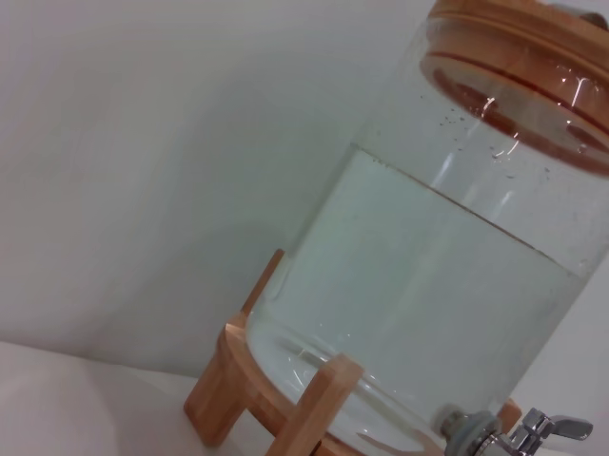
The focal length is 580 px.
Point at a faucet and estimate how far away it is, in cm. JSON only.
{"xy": [474, 434], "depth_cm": 29.4}
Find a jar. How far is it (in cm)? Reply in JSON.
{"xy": [455, 237], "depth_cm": 26.9}
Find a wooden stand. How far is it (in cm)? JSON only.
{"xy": [233, 385], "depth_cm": 29.3}
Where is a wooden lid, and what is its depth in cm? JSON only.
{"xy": [523, 64], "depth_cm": 25.4}
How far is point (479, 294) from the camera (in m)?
0.273
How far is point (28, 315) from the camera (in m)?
0.389
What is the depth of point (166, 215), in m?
0.403
